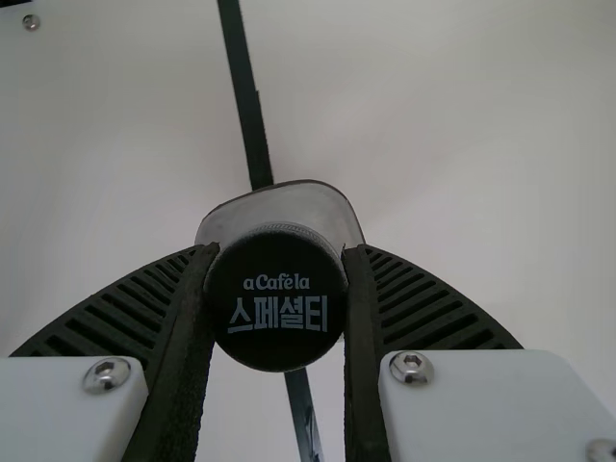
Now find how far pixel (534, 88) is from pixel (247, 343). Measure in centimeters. 32
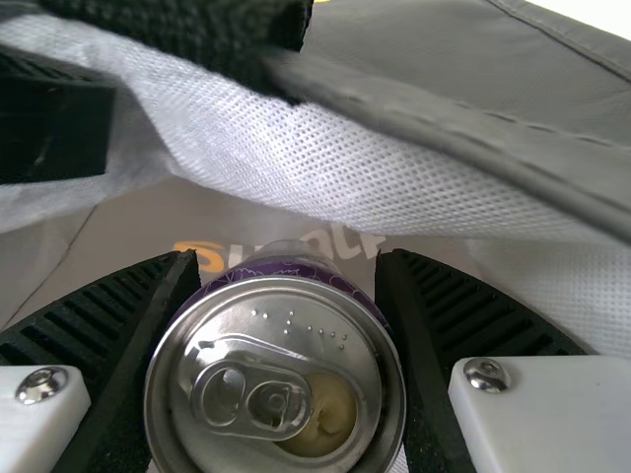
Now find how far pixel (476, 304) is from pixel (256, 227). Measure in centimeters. 22
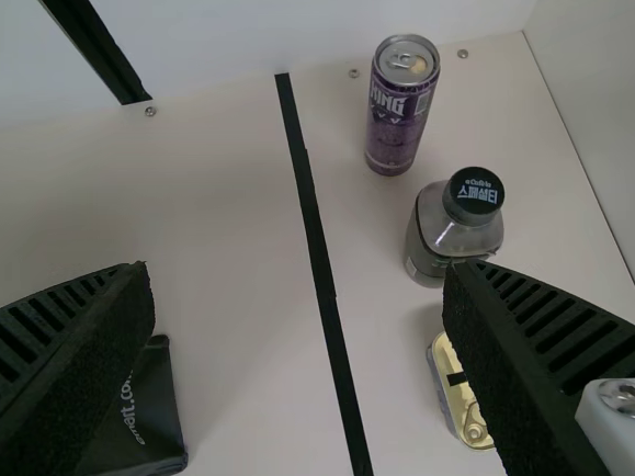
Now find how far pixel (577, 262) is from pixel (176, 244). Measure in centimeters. 43
